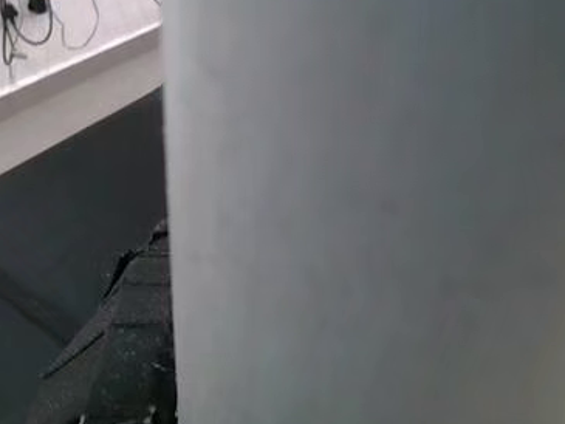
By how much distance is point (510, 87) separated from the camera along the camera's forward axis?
41 mm

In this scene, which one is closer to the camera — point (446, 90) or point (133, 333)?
point (446, 90)

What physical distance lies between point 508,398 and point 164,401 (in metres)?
0.032

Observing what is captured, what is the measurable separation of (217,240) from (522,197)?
24 mm

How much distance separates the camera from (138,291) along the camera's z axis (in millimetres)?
78

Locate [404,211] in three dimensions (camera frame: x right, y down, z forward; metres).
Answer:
(0.009, 0.000, 0.046)

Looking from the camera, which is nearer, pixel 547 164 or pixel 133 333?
pixel 547 164

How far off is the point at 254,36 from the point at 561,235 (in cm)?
2.7

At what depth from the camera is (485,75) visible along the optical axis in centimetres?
4.1

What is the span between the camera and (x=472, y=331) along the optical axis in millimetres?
52

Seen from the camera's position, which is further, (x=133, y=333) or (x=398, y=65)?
(x=133, y=333)

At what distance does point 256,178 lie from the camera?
4.8 cm

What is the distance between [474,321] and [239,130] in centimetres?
2.4

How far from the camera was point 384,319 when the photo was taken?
5.1cm

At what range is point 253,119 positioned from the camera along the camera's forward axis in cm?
4.5

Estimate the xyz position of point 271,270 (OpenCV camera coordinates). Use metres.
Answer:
(-0.001, 0.005, 0.051)

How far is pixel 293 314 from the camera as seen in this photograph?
0.053m

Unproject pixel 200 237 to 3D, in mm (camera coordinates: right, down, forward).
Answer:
(-7, 2, 53)

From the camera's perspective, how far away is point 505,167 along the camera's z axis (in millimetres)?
44

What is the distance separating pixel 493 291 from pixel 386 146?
0.049 feet
